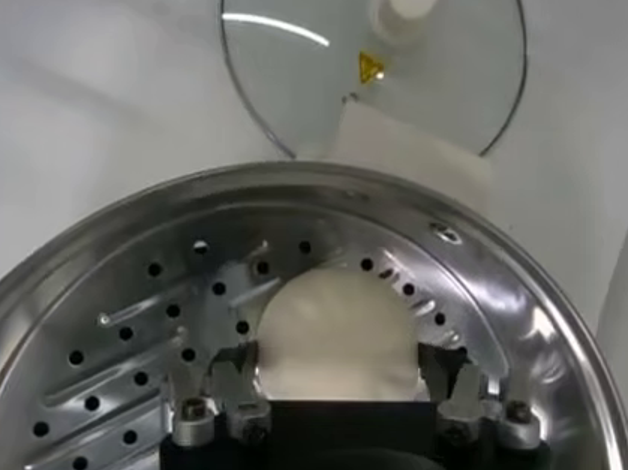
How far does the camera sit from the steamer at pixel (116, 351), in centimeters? Roughly 23.8 centimeters.
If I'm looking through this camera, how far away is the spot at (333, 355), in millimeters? Its depth is about 233 millimeters.
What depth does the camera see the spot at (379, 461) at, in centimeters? 13.3 centimeters from the camera.
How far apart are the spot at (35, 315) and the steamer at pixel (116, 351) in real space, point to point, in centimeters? Close to 4.2 centimeters.
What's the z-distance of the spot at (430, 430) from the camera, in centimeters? Close to 15.0 centimeters.
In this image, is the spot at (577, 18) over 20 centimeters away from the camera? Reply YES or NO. YES
